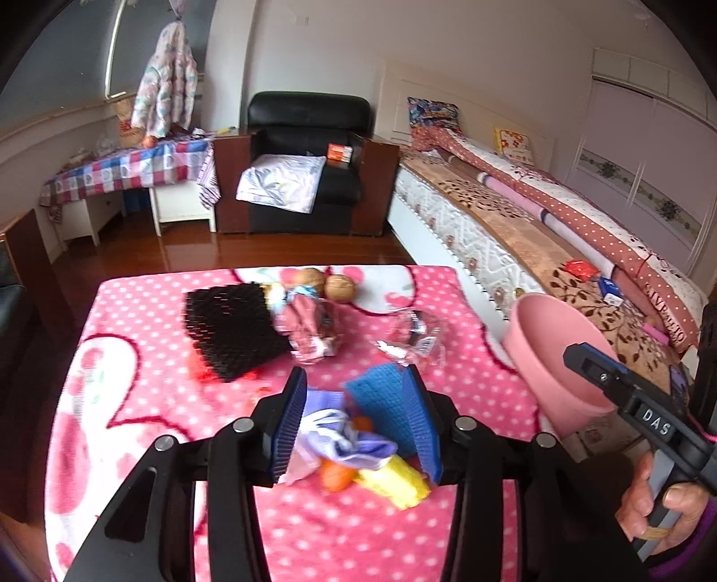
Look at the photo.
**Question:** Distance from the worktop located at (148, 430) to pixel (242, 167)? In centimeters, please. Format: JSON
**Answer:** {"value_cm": 127.3}

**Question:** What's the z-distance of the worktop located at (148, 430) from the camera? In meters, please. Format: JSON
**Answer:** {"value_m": 0.168}

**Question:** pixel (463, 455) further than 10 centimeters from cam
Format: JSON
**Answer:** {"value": false}

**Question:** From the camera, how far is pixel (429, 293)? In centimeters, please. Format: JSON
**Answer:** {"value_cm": 37.2}

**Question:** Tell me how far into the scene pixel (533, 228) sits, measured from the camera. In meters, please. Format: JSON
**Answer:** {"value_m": 0.694}

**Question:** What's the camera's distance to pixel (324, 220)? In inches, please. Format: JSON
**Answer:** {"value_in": 54.9}

